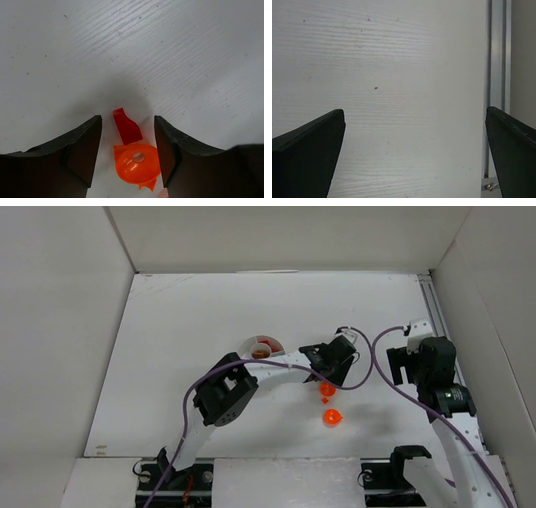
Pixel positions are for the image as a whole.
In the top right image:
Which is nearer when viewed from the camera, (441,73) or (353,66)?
(353,66)

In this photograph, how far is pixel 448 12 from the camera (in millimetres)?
337

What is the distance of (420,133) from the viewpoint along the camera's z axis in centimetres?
33.1

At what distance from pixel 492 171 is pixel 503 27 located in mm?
232

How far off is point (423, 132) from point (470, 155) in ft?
0.271

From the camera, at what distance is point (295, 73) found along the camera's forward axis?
0.282 meters

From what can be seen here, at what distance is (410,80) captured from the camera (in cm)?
32.4

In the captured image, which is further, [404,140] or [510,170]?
[404,140]

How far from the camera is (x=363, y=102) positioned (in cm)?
30.7

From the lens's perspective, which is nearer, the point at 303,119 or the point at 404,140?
the point at 303,119

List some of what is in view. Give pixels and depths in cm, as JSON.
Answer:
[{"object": "metal rail", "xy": [499, 55], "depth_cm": 38.1}]

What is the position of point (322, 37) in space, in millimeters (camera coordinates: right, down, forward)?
(-95, -71, 289)

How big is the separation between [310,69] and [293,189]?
8.37 inches

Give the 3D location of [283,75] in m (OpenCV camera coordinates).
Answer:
(-0.133, -0.027, 0.279)

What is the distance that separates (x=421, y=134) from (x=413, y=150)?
0.023 m

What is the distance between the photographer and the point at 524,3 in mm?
388

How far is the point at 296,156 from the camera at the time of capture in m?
0.098

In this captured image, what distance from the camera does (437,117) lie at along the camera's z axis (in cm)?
33.8
